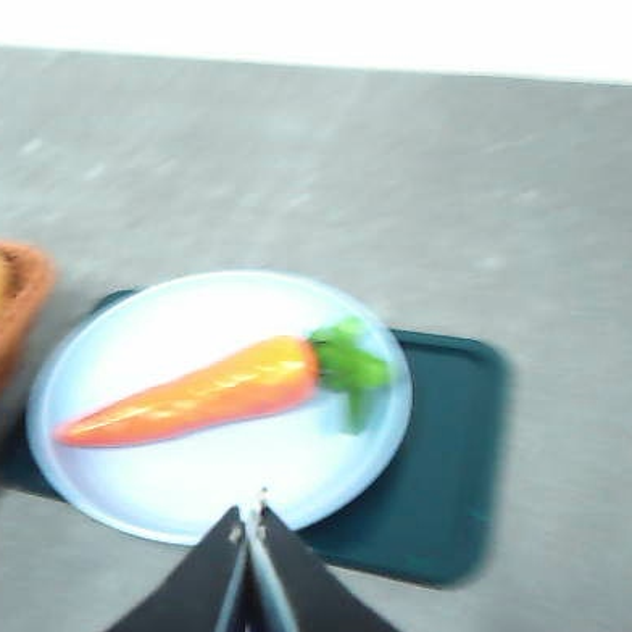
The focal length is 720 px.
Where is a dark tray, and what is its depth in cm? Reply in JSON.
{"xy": [416, 524], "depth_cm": 35.9}
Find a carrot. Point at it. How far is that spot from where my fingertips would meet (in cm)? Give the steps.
Where the fingertips would meet: at (254, 559), depth ≈ 12.3 cm
Carrot: at (270, 378), depth ≈ 38.5 cm
Forward = object depth − fingertip depth = 38.5 − 12.3 = 26.2 cm
Right of the fingertips ≈ 1.1 cm
Down from the fingertips ≈ -3.3 cm
Straight-line distance = √(forward² + right² + down²) = √(26.2² + 1.1² + (-3.3)²) = 26.4 cm
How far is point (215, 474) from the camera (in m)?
0.384
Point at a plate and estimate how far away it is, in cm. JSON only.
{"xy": [165, 490], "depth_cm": 38.0}
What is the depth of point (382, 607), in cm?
33.6
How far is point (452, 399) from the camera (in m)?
0.415
